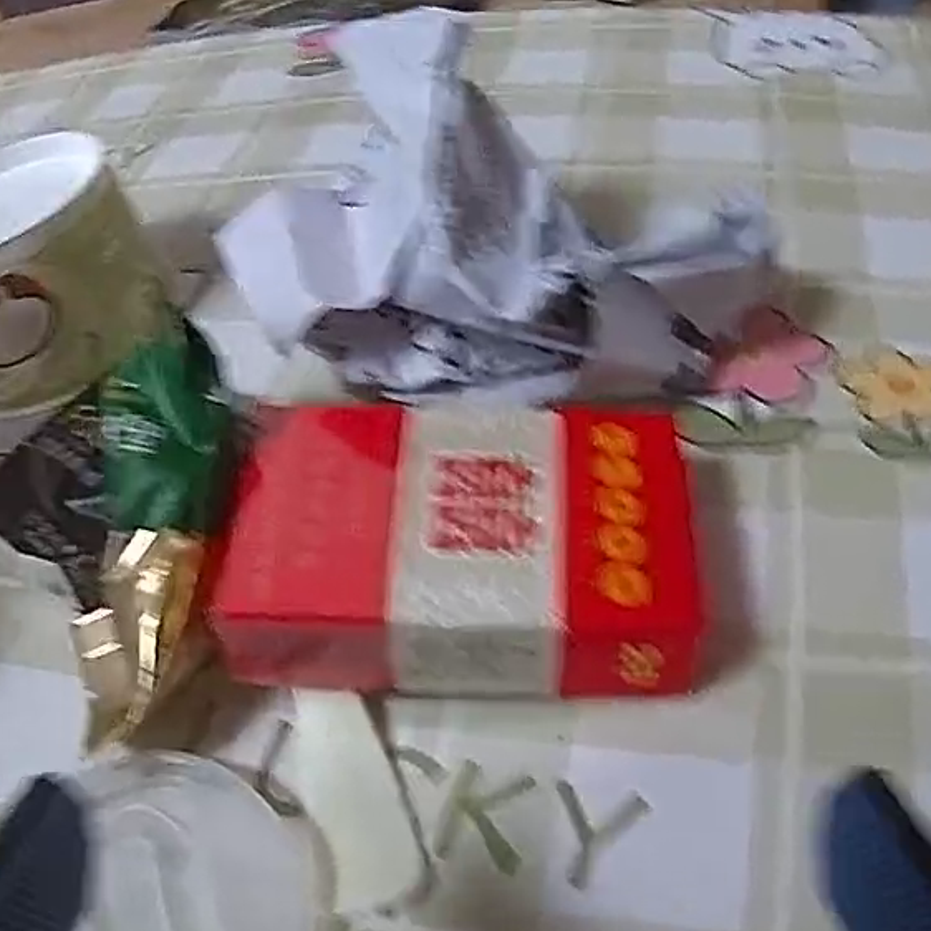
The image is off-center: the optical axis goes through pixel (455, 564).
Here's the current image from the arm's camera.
Operator: What would the coordinates of the small cup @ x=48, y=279 be in the camera's reference frame (x right, y down, z forward), in millimetres?
Robot: (-115, -66, 264)
